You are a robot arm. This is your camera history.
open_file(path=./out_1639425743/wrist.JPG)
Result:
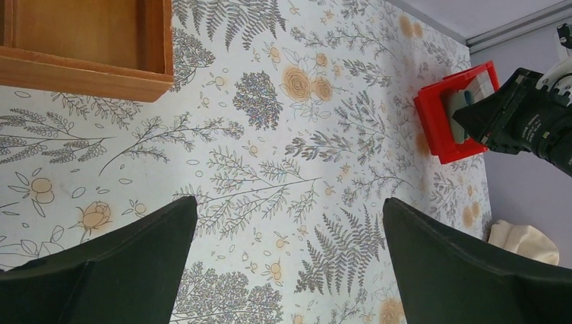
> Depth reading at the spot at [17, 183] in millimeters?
211 millimetres
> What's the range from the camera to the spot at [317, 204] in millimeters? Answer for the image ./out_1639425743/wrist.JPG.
365 millimetres
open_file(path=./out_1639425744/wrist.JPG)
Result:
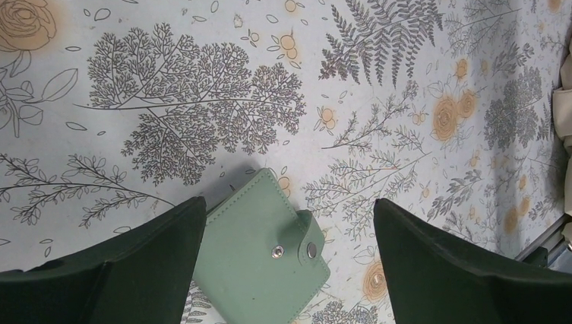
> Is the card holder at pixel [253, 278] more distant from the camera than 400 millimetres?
Nope
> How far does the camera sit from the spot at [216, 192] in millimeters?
207 millimetres
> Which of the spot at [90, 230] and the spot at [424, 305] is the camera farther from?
The spot at [90, 230]
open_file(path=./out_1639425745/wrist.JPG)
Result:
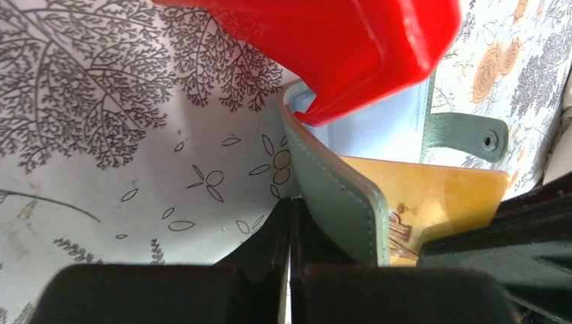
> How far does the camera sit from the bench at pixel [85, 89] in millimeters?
86 millimetres
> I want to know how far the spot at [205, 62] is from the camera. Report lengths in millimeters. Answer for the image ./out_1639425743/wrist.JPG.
304 millimetres
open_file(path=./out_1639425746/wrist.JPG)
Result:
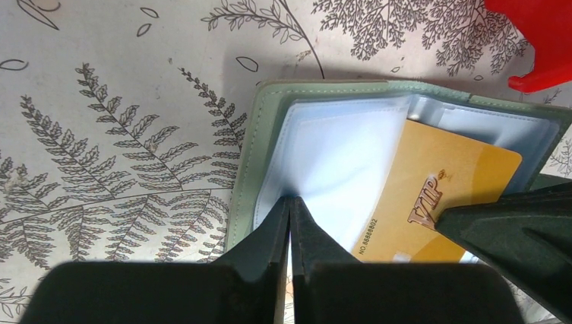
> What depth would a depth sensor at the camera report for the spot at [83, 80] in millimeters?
101 millimetres
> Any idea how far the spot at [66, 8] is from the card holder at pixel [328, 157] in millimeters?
103 millimetres
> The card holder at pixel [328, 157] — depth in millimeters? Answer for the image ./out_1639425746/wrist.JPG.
142 millimetres
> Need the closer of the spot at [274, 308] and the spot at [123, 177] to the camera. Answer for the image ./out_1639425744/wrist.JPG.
The spot at [123, 177]
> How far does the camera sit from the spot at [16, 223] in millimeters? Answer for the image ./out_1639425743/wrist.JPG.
208 millimetres
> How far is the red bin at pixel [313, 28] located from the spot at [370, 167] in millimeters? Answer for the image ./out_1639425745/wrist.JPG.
47 millimetres
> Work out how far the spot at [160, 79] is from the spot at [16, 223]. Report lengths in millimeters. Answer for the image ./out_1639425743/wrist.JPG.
128 millimetres
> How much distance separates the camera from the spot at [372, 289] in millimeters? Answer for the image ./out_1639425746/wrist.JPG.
32 millimetres
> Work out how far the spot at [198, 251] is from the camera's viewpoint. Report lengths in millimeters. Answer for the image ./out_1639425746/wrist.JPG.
155 millimetres
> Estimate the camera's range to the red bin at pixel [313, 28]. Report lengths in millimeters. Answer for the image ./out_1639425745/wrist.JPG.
71 millimetres
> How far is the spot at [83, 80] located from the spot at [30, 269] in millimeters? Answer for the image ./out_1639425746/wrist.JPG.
82 millimetres
